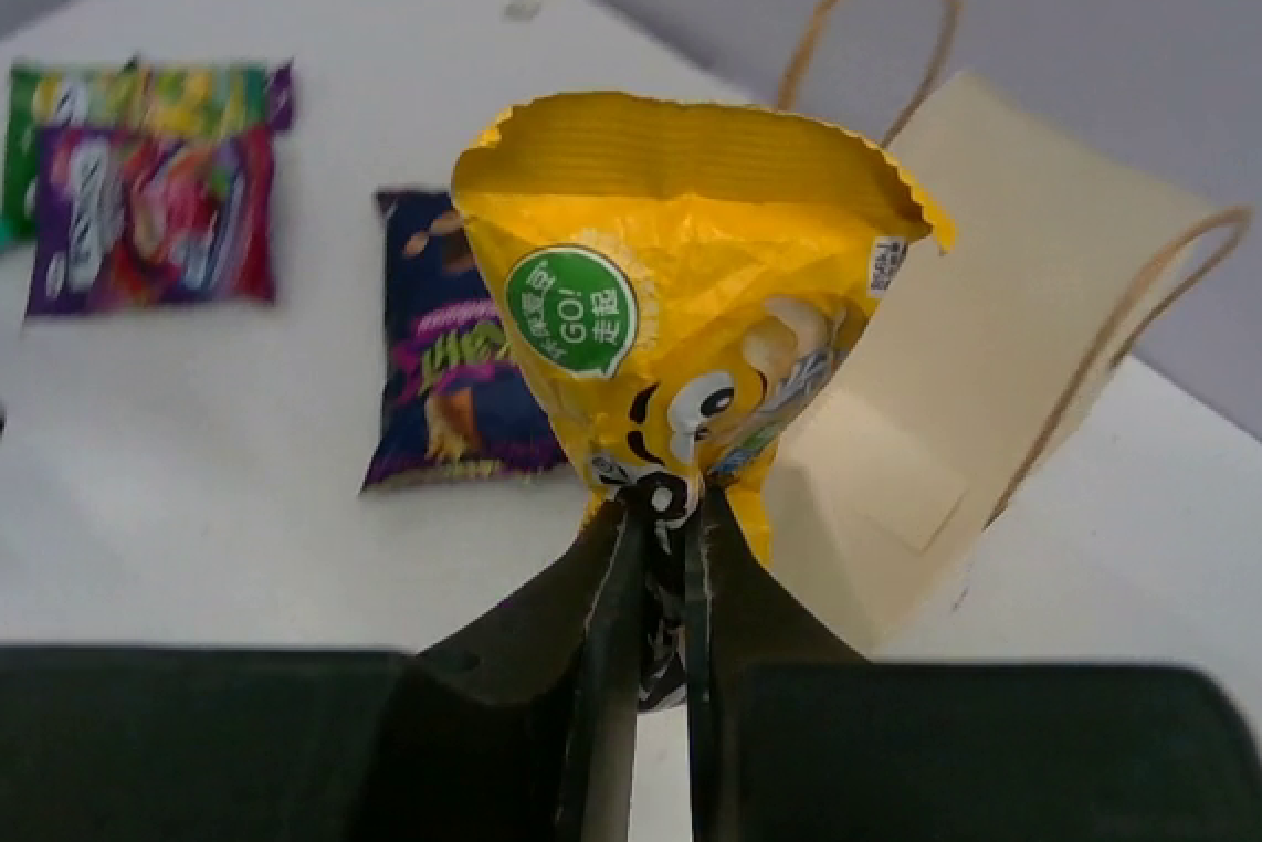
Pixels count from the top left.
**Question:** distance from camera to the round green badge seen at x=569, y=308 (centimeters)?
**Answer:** about 10.7 centimeters

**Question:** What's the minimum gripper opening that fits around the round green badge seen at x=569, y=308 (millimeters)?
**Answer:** about 17 millimeters

